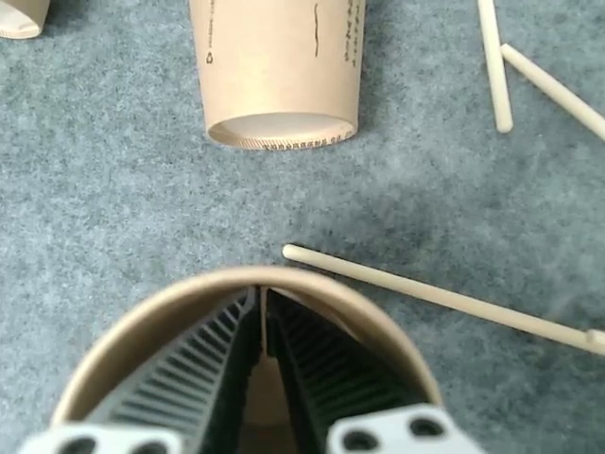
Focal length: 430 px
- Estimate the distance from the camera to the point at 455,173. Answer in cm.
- approx. 15.3 centimetres
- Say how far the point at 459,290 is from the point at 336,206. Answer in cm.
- approx. 5.2 centimetres
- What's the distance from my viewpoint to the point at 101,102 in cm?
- approx. 17.6 centimetres
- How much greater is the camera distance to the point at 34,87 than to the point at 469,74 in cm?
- approx. 2.4 centimetres
